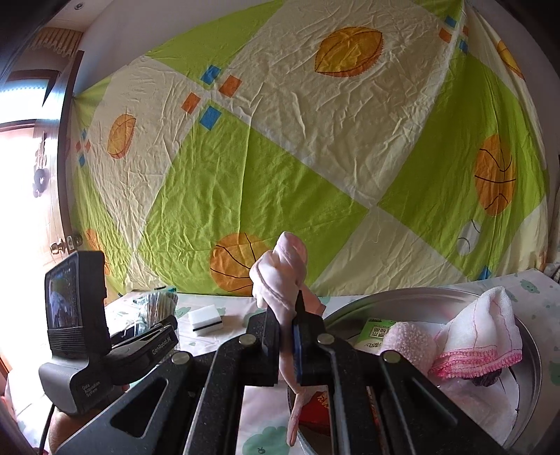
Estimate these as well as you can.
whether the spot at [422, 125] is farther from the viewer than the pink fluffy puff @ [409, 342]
yes

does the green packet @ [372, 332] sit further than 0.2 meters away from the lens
yes

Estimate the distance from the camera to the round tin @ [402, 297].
0.262 meters

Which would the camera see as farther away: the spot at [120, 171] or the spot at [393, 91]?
the spot at [120, 171]

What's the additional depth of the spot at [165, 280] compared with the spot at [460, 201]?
0.187 meters

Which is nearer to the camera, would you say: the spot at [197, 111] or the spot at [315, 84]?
the spot at [315, 84]

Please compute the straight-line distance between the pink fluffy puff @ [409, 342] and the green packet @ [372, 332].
0.066 meters

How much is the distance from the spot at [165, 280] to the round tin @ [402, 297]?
0.515 meters

